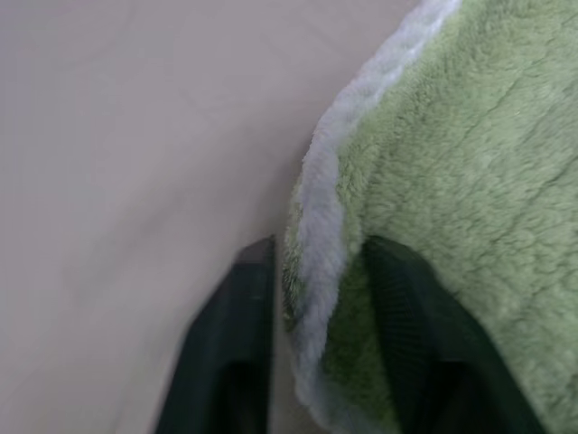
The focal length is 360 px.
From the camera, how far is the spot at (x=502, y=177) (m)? around 0.094 metres
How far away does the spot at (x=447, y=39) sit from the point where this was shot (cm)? around 10.4 centimetres
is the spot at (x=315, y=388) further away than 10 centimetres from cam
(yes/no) no
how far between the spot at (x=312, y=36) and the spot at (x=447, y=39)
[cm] around 5.0 centimetres
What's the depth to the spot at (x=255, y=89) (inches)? around 5.4 inches
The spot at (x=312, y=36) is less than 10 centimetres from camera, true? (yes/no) no
